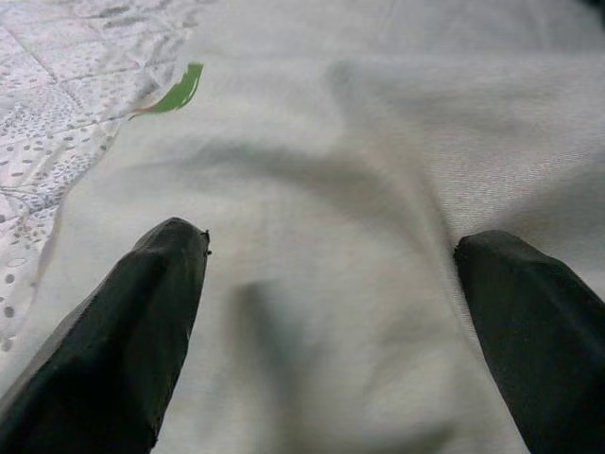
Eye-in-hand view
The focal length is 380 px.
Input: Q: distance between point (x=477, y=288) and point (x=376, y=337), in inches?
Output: Looks like 1 inch.
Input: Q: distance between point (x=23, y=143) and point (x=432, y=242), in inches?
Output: Looks like 11 inches.
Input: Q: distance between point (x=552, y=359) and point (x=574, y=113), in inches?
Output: Looks like 3 inches.
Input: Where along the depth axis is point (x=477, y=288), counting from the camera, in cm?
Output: Estimated at 9 centimeters.
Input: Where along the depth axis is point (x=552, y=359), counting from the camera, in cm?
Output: I'd estimate 7 centimeters.
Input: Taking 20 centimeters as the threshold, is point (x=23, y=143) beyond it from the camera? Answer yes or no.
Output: Yes.
